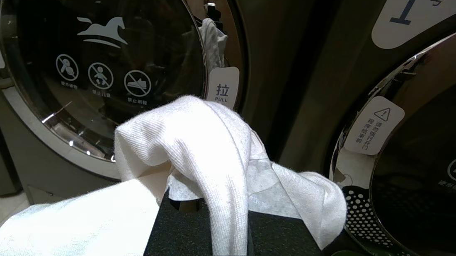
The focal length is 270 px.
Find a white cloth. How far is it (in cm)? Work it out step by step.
Location: (214, 37)
Edges: (210, 18), (220, 67)
Apparent size = sqrt((220 - 210)**2 + (67 - 18)**2) = 50 px
Physical size ~ 7.6 cm
Distance from the camera = focal length * physical size / apparent size = 270 * 7.6 / 50 = 41.0 cm
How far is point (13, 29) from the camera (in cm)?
50.5
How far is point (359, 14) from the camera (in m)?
0.352
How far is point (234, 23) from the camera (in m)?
0.408
